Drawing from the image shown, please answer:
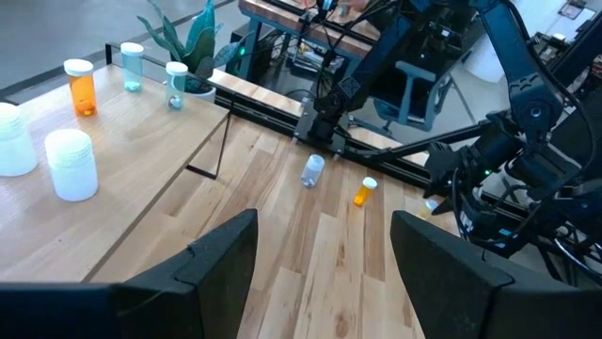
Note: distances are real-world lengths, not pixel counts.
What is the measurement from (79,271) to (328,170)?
51.6cm

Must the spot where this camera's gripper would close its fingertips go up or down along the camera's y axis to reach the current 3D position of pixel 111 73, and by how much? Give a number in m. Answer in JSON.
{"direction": "up", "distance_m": 0.164}

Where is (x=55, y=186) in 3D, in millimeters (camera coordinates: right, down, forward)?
(-230, 14, 279)

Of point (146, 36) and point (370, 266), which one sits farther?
point (146, 36)

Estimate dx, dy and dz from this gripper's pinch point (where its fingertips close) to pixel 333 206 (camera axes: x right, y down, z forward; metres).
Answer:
(0.051, 0.050, 0.499)

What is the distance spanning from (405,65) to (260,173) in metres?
0.35

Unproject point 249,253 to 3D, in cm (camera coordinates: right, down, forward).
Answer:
(-1.6, 2.5, 9.3)

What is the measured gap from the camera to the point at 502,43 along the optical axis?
1.521 ft

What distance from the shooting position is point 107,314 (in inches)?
1.37

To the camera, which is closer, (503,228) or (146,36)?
(503,228)

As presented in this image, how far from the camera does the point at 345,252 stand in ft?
1.75

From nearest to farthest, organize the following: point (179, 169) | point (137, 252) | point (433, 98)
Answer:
point (179, 169), point (137, 252), point (433, 98)

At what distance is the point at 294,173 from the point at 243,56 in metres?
1.48

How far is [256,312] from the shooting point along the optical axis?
1.344 feet

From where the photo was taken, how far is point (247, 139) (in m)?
0.68

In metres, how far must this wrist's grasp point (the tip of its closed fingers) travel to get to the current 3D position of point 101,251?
0.24

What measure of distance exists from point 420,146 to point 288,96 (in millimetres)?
1886

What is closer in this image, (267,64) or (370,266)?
(370,266)

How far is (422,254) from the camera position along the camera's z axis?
84 millimetres

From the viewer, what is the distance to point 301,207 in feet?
1.90

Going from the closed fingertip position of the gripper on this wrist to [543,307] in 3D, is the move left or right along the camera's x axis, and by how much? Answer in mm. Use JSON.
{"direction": "right", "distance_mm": 28}

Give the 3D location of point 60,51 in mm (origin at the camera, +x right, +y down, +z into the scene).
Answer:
(-1743, -868, 2166)

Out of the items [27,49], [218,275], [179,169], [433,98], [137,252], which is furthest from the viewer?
[27,49]

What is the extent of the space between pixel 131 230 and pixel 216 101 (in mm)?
498

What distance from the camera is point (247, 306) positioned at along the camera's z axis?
411 mm

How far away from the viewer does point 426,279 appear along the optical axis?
8.3 cm

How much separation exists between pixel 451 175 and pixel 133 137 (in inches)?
22.77
